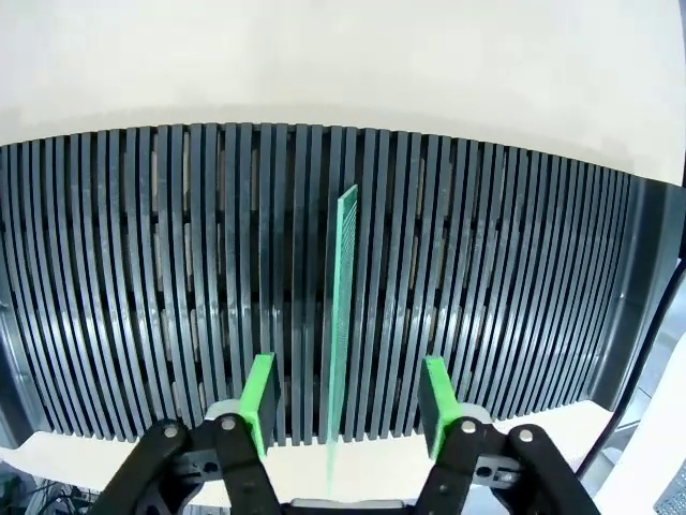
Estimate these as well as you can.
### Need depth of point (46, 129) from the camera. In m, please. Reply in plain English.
Depth: 0.154 metres.

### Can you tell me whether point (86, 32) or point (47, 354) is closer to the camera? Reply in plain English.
The closer one is point (86, 32).

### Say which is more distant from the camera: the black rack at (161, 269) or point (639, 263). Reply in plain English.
Point (639, 263) is further.

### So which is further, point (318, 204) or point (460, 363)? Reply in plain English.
Point (460, 363), by depth.

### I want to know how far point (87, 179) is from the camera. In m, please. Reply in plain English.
I'd estimate 0.150 metres.

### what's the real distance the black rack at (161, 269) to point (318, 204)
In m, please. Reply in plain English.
0.084 metres

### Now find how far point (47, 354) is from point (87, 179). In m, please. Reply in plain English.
That's roughly 0.108 metres.

